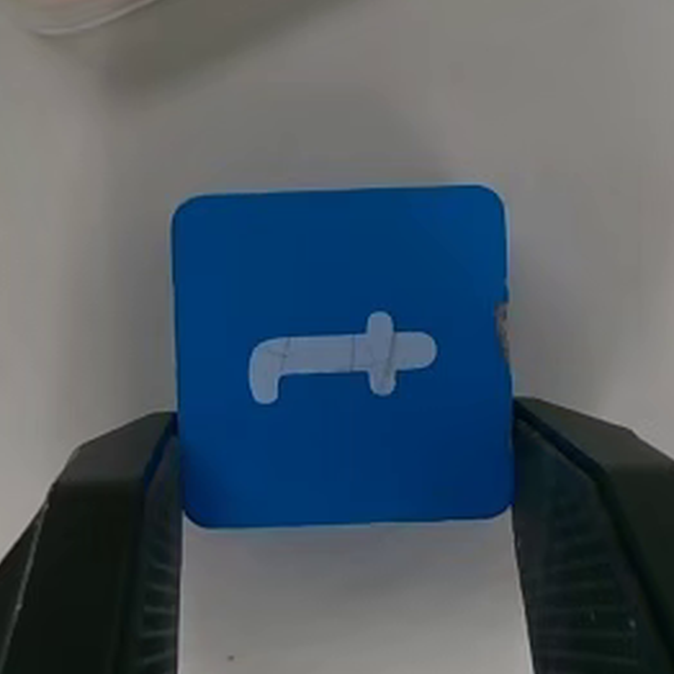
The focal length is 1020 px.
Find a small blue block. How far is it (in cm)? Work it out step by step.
Pixel: (346, 397)
Endpoints: (337, 191), (349, 522)
Size in the image = √((349 − 337)² + (522 − 191)²) = 331 px
Physical size ≈ 3.0 cm
Distance from the camera = focal length × physical size ÷ size in the image = 1020 × 3.0 ÷ 331 = 9.2 cm
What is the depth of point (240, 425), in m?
0.09
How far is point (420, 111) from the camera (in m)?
0.11
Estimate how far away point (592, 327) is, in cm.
11.0
